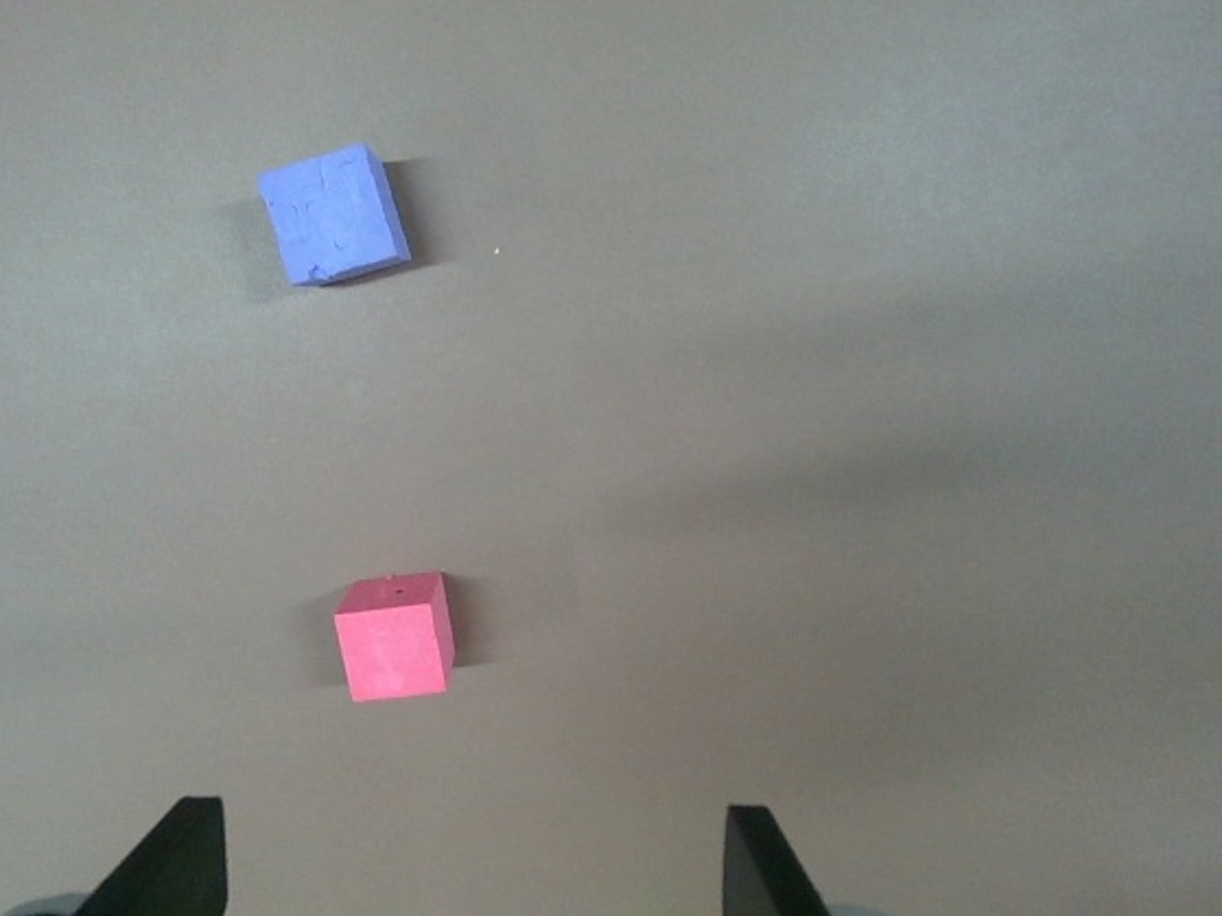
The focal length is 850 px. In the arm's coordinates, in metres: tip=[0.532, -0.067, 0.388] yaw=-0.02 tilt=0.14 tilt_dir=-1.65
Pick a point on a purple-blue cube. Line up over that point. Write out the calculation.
Purple-blue cube: pixel (331, 204)
Where the gripper would land: (517, 489)
Offset right in the picture ~ -0.093 m
Offset up in the picture ~ 0.168 m
Picture right, in the arm's axes = (cos(yaw), sin(yaw)) = (cos(-0.02), sin(-0.02)) = (1.000, -0.020)
Picture up, in the arm's axes = (-sin(yaw), cos(yaw)) = (0.020, 1.000)
Move = offset right * picture right + offset up * picture up = -0.093 * (1.000, -0.020) + 0.168 * (0.020, 1.000) = (-0.090, 0.170) m
Goal = tip + move = (0.532, -0.067) + (-0.090, 0.170) = (0.442, 0.103) m
Distance to move = sqrt((-0.090)**2 + 0.170**2) = 0.192 m
Lined up to begin with (within 0.02 m)? 0.192 >= 0.02, so no
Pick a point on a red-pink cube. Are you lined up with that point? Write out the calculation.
Red-pink cube: pixel (394, 619)
Where the gripper would land: (517, 489)
Offset right in the picture ~ -0.075 m
Offset up in the picture ~ -0.069 m
Picture right, in the arm's axes = (cos(yaw), sin(yaw)) = (cos(-0.02), sin(-0.02)) = (1.000, -0.020)
Picture up, in the arm's axes = (-sin(yaw), cos(yaw)) = (0.020, 1.000)
Move = offset right * picture right + offset up * picture up = -0.075 * (1.000, -0.020) + (-0.069) * (0.020, 1.000) = (-0.076, -0.068) m
Goal = tip + move = (0.532, -0.067) + (-0.076, -0.068) = (0.456, -0.135) m
Distance to move = sqrt((-0.076)**2 + (-0.068)**2) = 0.102 m
Lined up (within 0.02 m)? 0.102 >= 0.02, so no
